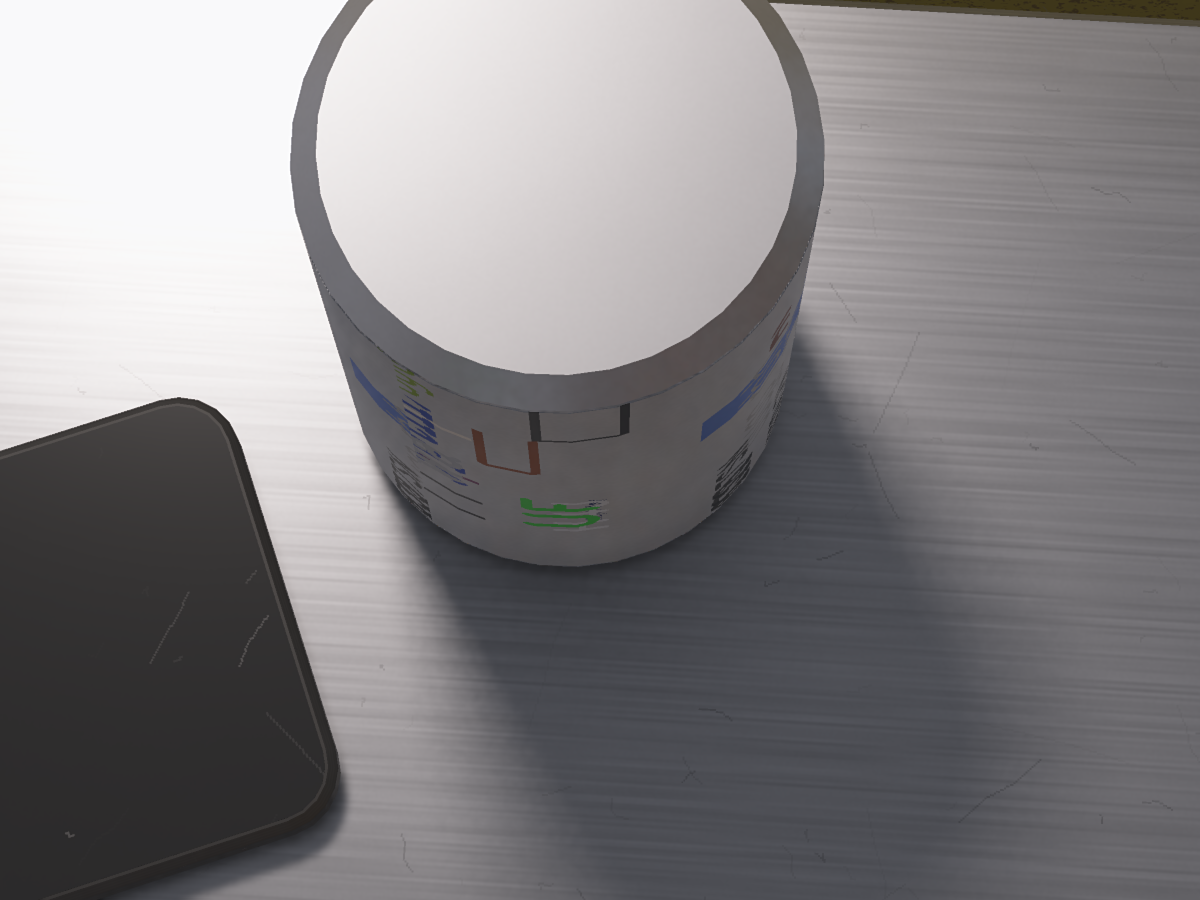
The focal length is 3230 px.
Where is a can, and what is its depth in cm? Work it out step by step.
Pixel: (561, 255)
Endpoints: (317, 283), (804, 283)
Apparent size = 804 - 317 = 487 px
Physical size ~ 6.8 cm
Distance = focal length * physical size / apparent size = 3230 * 6.8 / 487 = 45.1 cm
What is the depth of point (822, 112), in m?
0.56
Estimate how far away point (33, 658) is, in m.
0.53
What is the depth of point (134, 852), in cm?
52.1
